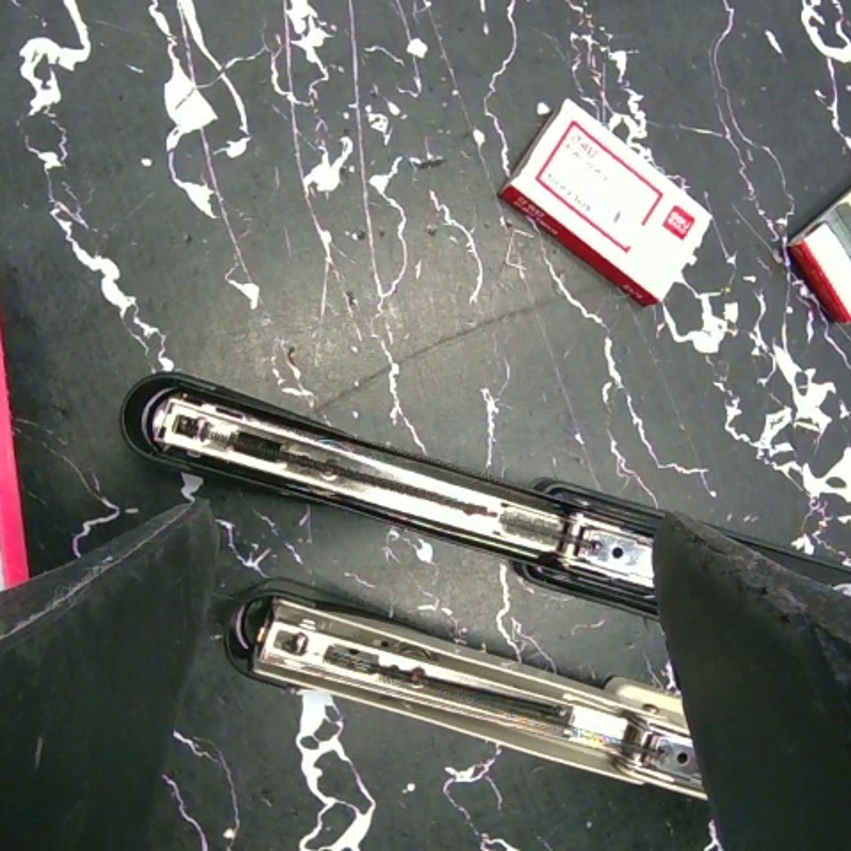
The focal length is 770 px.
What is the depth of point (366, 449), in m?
0.234
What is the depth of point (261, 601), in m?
0.228
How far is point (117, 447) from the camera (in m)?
0.241
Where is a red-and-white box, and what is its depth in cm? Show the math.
Location: (593, 194)
Edge pixels: (533, 146), (687, 265)
Size in pixels = √((687 - 533)² + (265 - 146)²) = 195 px
Physical size ≈ 7.0 cm
Depth = focal length × physical size / size in pixels = 770 × 7.0 / 195 = 27.6 cm
